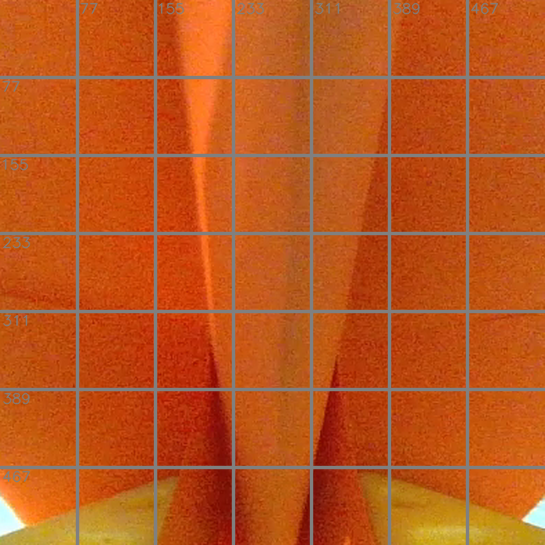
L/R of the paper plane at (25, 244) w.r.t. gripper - Left
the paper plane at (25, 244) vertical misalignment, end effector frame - 4.3 cm up
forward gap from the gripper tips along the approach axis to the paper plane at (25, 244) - 1.0 cm
